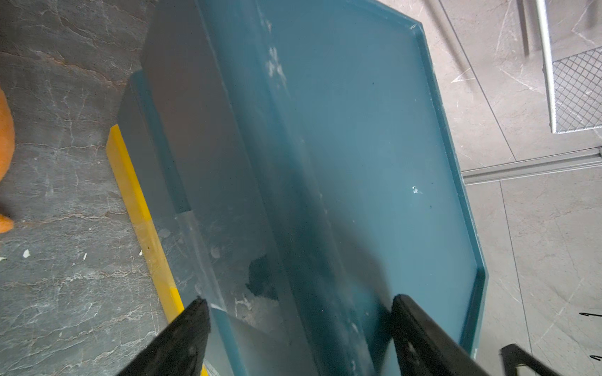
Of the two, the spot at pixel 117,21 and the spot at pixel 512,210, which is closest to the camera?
spot at pixel 117,21

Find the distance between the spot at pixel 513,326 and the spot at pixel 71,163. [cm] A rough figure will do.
93

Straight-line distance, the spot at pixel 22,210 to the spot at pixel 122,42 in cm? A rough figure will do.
17

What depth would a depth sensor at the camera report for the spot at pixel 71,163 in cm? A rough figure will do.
20

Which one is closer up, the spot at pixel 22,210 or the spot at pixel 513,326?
spot at pixel 22,210

